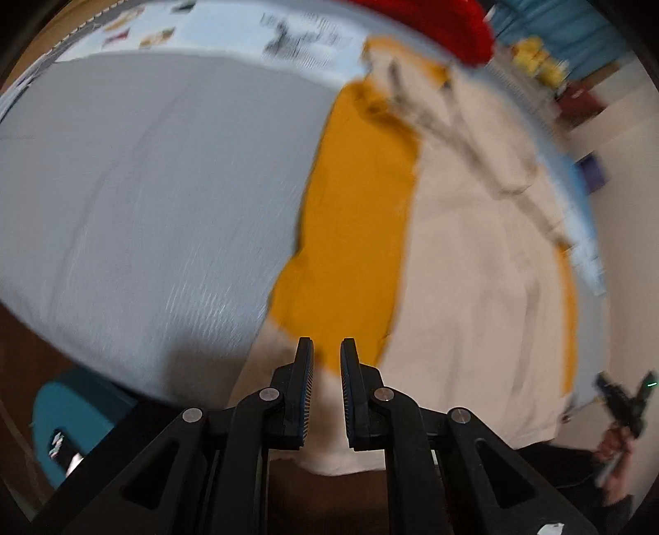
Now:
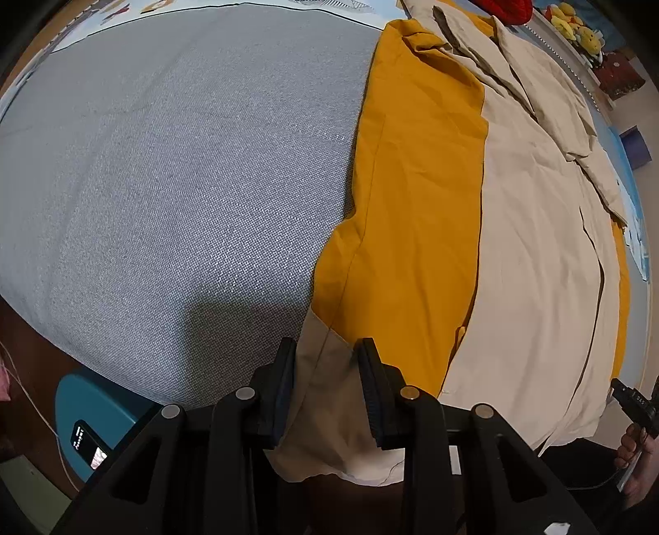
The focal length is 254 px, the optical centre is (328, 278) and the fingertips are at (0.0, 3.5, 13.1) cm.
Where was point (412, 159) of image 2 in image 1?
[351, 207]
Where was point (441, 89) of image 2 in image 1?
[382, 146]
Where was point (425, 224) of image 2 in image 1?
[354, 259]
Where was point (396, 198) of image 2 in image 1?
[333, 239]
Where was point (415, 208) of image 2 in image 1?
[347, 247]
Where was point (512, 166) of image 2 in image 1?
[438, 208]
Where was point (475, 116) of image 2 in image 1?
[408, 168]
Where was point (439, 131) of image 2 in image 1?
[375, 183]
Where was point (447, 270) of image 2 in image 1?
[371, 294]
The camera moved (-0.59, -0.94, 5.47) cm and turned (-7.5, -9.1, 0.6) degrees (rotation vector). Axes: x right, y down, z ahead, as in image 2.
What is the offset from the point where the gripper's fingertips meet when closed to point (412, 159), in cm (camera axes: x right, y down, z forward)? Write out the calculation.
Match in image 1: (351, 207)
Lens distortion: too large to triangulate
Estimated depth ≈ 14.6 cm
Right of the camera ≈ 5.5 cm
Down from the camera ≈ -7.8 cm
Offset = (right, down, depth) - fingertips = (5.5, -7.8, 14.6) - (0.0, 3.5, 13.1) = (5.5, -11.3, 1.5) cm
If I closed now, would that point be between the fingertips? no
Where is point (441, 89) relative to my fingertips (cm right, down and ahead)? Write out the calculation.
Match in image 1: (382, 146)
Lens distortion: too large to triangulate
Estimated depth ≈ 16.5 cm
Right of the camera ≈ 10.2 cm
Down from the camera ≈ -17.2 cm
Offset = (right, down, depth) - fingertips = (10.2, -17.2, 16.5) - (0.0, 3.5, 13.1) = (10.2, -20.7, 3.4) cm
If I closed now, would that point be between the fingertips? no
